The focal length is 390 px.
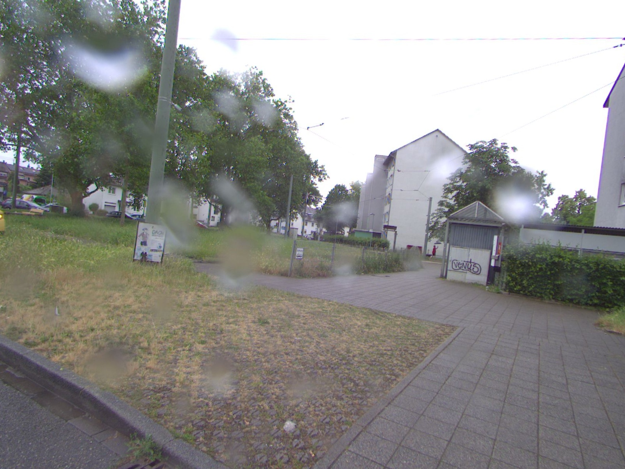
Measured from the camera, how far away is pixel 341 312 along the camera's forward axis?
7264 millimetres

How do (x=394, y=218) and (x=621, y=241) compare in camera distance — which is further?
(x=394, y=218)

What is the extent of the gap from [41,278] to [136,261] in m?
1.97

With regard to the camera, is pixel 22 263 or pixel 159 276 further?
pixel 159 276

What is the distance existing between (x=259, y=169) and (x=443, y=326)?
34841mm

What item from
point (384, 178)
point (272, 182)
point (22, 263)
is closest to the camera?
point (22, 263)

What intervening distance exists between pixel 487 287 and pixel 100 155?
24.9m

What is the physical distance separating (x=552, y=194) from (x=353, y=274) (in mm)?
63690

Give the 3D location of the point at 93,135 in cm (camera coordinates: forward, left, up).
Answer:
(2338, 1306, 569)

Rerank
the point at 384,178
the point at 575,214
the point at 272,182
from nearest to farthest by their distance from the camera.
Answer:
the point at 272,182 → the point at 384,178 → the point at 575,214

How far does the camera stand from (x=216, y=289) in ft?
27.0

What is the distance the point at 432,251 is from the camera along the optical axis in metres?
43.5

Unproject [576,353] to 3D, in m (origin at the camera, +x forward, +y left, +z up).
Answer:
(5.95, -4.16, -1.81)

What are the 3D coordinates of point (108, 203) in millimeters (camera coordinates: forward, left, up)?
(75696, 39638, 5782)

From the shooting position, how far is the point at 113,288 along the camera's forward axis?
275 inches

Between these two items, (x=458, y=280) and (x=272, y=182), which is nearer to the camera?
(x=458, y=280)

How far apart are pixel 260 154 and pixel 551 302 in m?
26.8

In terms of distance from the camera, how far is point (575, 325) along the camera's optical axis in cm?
828

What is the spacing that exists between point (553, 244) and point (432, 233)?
31684mm

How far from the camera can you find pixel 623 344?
682 centimetres

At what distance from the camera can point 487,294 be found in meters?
12.0

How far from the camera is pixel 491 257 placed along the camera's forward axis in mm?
15291

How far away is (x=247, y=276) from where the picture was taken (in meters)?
11.1
